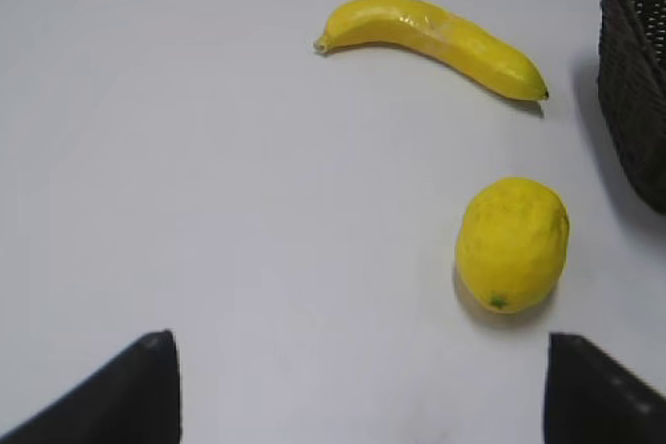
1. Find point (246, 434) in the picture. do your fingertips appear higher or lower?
higher
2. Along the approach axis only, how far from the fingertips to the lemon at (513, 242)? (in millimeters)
approximately 232 millimeters
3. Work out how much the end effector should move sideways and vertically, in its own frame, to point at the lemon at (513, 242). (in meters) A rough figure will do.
right by 0.09 meters, down by 0.08 meters
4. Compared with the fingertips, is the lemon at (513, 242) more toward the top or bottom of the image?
top
